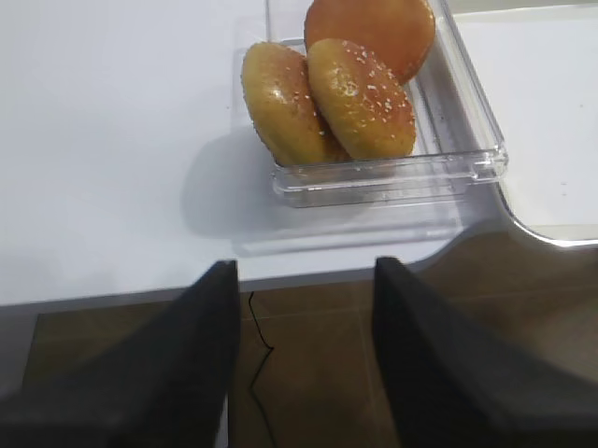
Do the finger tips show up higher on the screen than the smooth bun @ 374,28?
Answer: nope
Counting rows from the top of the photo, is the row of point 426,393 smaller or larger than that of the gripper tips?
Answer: larger
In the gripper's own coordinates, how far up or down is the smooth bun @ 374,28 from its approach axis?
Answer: 6.6cm up
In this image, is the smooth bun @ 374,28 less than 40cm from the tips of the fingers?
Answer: yep
